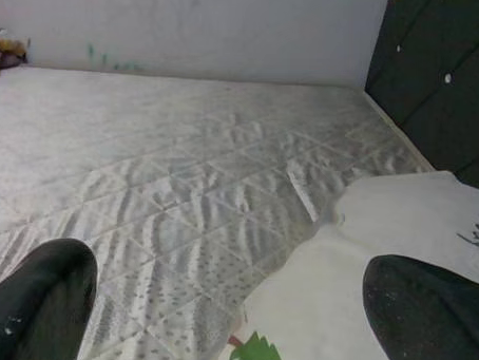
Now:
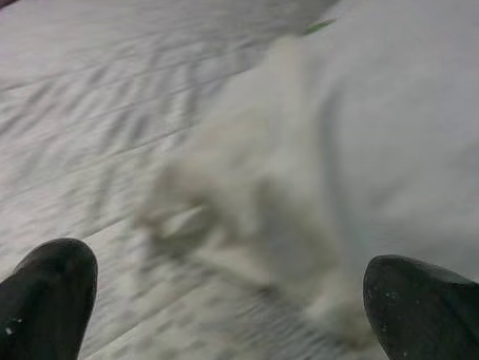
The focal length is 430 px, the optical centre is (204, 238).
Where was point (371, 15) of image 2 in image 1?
out of view
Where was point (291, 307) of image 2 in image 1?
out of view
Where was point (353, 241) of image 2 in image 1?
out of view
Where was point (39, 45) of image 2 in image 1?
[12, 164]
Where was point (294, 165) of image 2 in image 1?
out of view
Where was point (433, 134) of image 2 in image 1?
out of view
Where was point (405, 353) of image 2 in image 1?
on the gripper
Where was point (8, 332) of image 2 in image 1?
on the gripper
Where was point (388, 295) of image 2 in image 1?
on the gripper
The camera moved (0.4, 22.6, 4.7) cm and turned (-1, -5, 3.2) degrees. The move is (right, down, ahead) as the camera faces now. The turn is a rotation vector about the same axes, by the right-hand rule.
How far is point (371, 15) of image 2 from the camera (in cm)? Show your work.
Match in image 1: out of view, so can't triangulate
Depth ≈ 25.7 cm
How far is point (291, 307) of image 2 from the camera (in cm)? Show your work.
Match in image 1: out of view, so can't triangulate
Depth ≈ 27.2 cm
